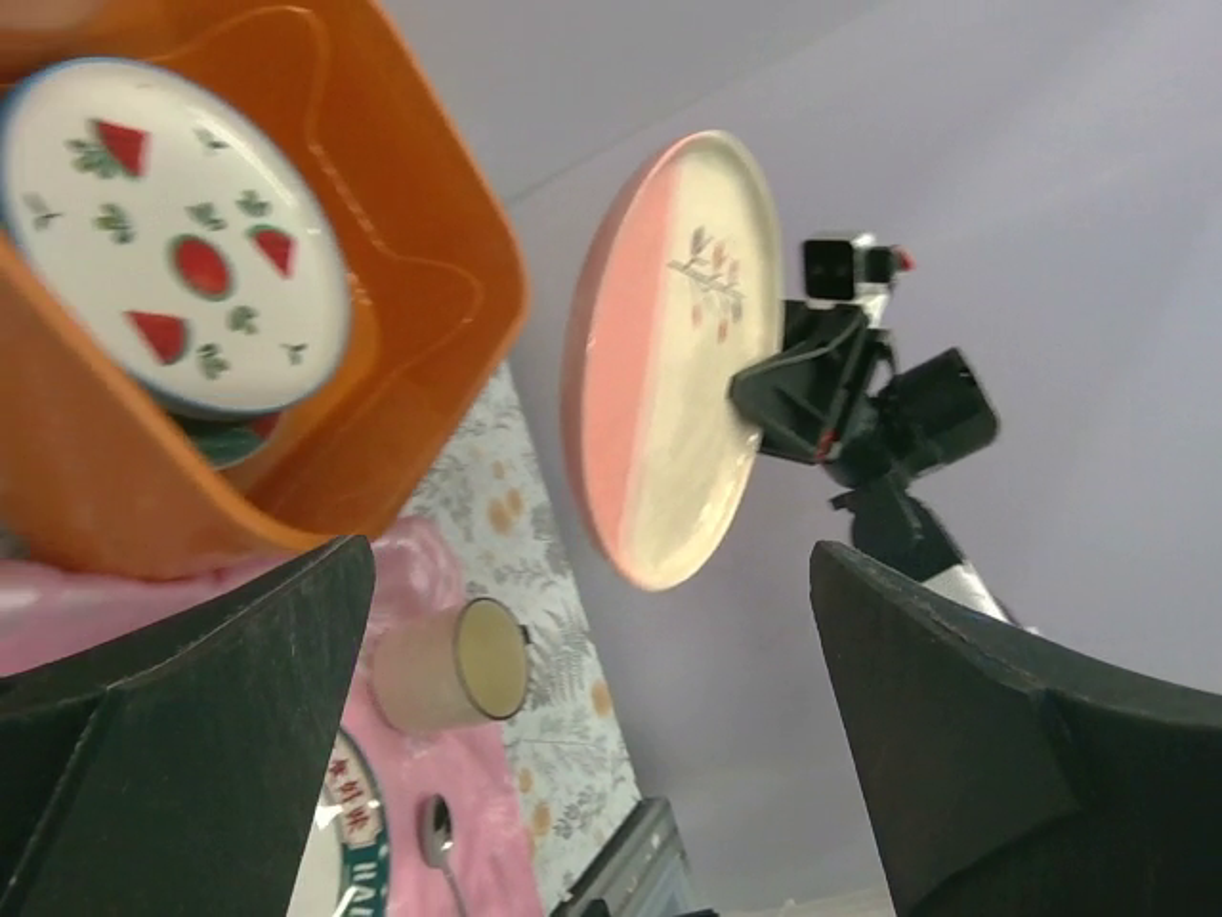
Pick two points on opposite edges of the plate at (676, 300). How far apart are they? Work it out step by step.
Physical size ≈ 19.3 cm
Edges: (623, 574), (717, 133)
Size in the image = √((717 − 623)² + (574 − 133)²) = 451 px
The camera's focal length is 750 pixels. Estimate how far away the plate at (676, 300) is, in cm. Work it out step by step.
Depth = focal length × physical size / size in the image = 750 × 19.3 / 451 = 32.1 cm
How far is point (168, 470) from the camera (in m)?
0.282
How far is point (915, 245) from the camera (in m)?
0.738
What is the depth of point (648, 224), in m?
0.296
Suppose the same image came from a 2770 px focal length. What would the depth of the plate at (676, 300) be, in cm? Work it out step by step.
Depth = focal length × physical size / size in the image = 2770 × 19.3 / 451 = 118.5 cm
